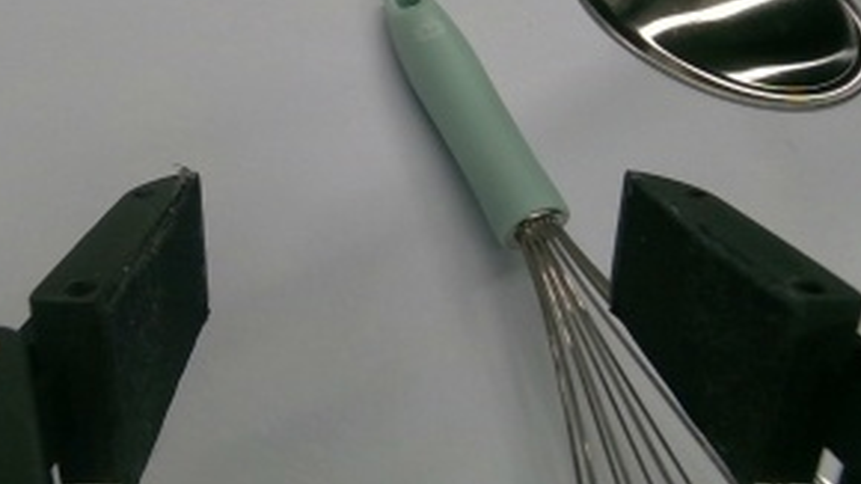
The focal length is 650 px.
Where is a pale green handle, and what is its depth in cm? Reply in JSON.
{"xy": [518, 194], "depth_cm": 18.7}
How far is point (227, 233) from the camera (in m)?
0.198
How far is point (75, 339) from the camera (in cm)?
6.8
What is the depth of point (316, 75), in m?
0.242
